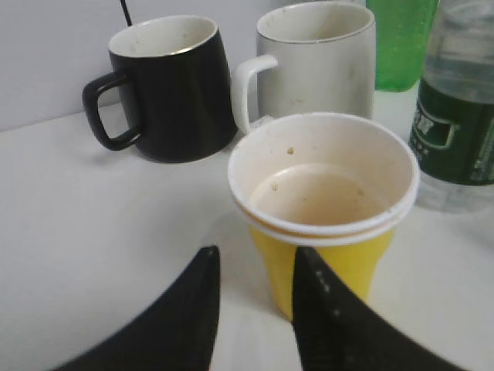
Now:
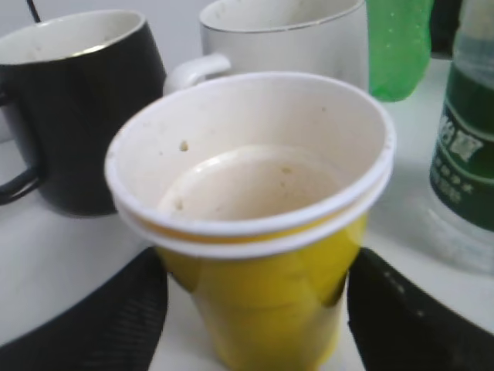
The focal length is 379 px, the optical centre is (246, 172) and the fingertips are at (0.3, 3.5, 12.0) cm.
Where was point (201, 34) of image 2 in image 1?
[256, 39]
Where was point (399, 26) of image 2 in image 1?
[404, 35]
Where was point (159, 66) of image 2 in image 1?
[224, 60]
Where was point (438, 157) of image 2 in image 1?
[412, 133]
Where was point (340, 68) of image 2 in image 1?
[353, 70]
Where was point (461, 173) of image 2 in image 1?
[422, 142]
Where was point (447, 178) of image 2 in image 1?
[415, 146]
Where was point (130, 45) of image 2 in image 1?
[207, 46]
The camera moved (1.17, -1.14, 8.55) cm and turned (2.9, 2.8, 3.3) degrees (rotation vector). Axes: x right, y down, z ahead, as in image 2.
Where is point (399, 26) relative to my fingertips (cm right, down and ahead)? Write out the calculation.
In image 1: (404, 35)
Lens distortion: small
Without the rotation = (404, 35) rotated by (-2.9, -2.8, -3.3) degrees = (373, 51)
Disparity in x = 373 − 399 = -26 px
Pixels from centre = 373 − 246 = 127 px
Depth = (focal length × move right − pixels from centre × move ahead) / disparity = (379 × 1.17 − 127 × 8.55) / (-26) = (443.43 − 1085.85) / (-26) = -642.42 / (-26) = 24.7 cm
Right of the camera ≈ 9.8 cm
Down from the camera ≈ -9.4 cm
Offset = (right, down, depth) − fingertips = (9.8, -9.4, 24.7) − (0.3, 3.5, 12.0) = (9.5, -12.9, 12.7) cm
Is that point where the fingertips would close? no
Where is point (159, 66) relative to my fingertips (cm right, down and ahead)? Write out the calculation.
In image 1: (224, 60)
Lens distortion: small
Without the rotation = (224, 60) rotated by (-2.9, -2.8, -3.3) degrees = (200, 82)
Disparity in x = 200 − 159 = 41 px
Pixels from centre = 200 − 246 = -46 px
Depth = (focal length × move right − pixels from centre × move ahead) / disparity = (379 × 1.17 − (-46) × 8.55) / 41 = (443.43 − (-393.3)) / 41 = 836.73 / 41 = 20.4 cm
Right of the camera = (x − centre x) × depth / focal length = (159 − 246) × 20.4 / 379 = -4.7 cm
Down from the camera = (y − centre y) × depth / focal length = (66 − 172) × 20.4 / 379 = -5.7 cm
Offset = (right, down, depth) − fingertips = (-4.7, -5.7, 20.4) − (0.3, 3.5, 12.0) = (-5.0, -9.2, 8.4) cm
Is that point where the fingertips would close? no
